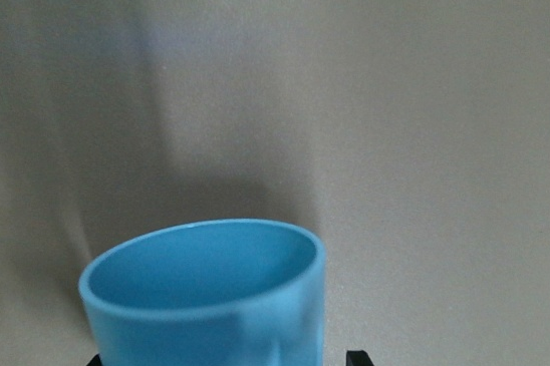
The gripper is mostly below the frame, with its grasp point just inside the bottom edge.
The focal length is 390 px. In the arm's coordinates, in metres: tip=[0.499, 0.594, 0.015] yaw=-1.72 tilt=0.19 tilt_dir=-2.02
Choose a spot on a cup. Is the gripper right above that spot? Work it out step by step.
Cup: pixel (228, 354)
Spot straight below the gripper: (232, 359)
Gap right in the picture ~ -0.007 m
Gap up in the picture ~ 0.031 m
Picture right, in the arm's axes = (cos(yaw), sin(yaw)) = (cos(-1.72), sin(-1.72)) = (-0.149, -0.989)
Picture up, in the arm's axes = (-sin(yaw), cos(yaw)) = (0.989, -0.149)
Move = gap right * picture right + gap up * picture up = -0.007 * (-0.149, -0.989) + 0.031 * (0.989, -0.149) = (0.032, 0.002) m
Goal = tip + move = (0.499, 0.594) + (0.032, 0.002) = (0.531, 0.596) m
Length of the move = sqrt(0.032**2 + 0.002**2) = 0.032 m
Lined up (within 0.02 m)? 0.032 >= 0.02, so no
